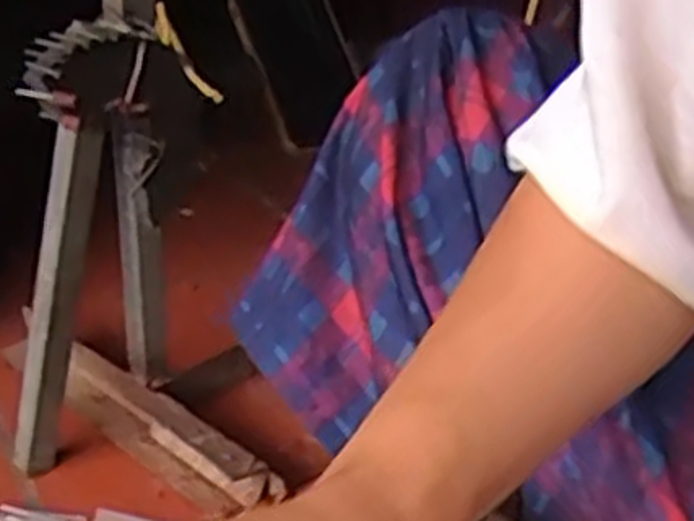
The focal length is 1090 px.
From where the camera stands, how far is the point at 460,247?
0.523m

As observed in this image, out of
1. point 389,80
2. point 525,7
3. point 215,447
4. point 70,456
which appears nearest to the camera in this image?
point 389,80

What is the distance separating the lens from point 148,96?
2.490ft

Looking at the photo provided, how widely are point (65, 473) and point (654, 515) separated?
52.0 cm

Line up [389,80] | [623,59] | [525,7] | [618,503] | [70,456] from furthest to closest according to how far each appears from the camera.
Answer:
[525,7] → [70,456] → [389,80] → [618,503] → [623,59]

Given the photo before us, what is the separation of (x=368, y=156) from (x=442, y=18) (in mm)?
83

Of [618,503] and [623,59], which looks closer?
[623,59]

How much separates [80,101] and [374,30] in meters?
0.390

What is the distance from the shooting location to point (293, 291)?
0.594m

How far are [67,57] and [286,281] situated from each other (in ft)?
0.717

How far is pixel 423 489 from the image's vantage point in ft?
0.927

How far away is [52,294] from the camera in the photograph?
2.605ft

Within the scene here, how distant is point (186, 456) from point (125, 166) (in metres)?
0.222

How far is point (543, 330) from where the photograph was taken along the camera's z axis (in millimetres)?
333

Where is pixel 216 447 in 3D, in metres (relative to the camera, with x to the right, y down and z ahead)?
(-0.092, 0.133, 0.766)

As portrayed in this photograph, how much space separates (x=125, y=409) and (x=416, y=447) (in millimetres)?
609

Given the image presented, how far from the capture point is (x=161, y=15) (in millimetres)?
907

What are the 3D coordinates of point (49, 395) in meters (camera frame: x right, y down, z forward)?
(-0.228, 0.103, 0.823)

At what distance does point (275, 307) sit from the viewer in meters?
0.599

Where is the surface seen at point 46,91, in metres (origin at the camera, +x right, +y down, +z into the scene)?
(-0.192, -0.108, 0.692)

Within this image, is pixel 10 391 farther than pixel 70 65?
Yes

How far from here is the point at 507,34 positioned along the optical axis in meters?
0.573

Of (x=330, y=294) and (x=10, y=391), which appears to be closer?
(x=330, y=294)
